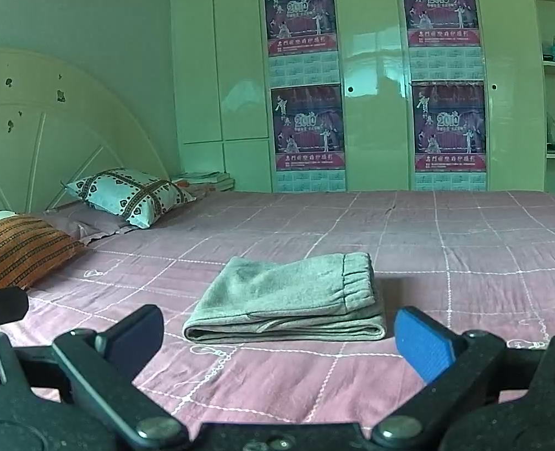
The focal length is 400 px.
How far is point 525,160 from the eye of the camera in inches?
69.58

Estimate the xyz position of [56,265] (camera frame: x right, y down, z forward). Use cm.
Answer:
(-54.1, 9.9, 89.2)

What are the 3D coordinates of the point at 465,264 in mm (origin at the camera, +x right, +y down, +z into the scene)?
(374, 79, 752)

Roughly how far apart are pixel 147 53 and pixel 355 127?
117.1 cm

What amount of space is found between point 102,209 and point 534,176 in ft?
6.454

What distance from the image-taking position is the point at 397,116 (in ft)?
6.328

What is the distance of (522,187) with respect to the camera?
1806mm

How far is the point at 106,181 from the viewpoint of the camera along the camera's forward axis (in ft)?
4.230

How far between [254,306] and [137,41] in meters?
1.800

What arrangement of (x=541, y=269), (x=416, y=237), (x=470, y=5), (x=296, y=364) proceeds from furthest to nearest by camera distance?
(x=470, y=5)
(x=416, y=237)
(x=541, y=269)
(x=296, y=364)

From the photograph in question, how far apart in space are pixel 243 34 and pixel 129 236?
4.669 ft

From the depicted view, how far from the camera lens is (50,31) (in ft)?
4.368

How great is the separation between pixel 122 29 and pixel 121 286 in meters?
1.498

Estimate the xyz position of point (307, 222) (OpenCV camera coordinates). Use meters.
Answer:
(0.086, -0.010, 1.187)

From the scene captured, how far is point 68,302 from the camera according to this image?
0.730 m

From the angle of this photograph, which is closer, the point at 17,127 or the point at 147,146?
the point at 17,127

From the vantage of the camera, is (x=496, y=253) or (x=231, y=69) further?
(x=231, y=69)

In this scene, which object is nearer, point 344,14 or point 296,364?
point 296,364

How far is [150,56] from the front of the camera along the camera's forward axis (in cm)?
199.5

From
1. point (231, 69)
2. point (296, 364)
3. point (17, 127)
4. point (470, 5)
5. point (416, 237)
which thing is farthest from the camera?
point (231, 69)

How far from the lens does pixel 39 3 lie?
1247mm

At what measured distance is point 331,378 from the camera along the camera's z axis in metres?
0.446

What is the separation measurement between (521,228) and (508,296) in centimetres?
40.2
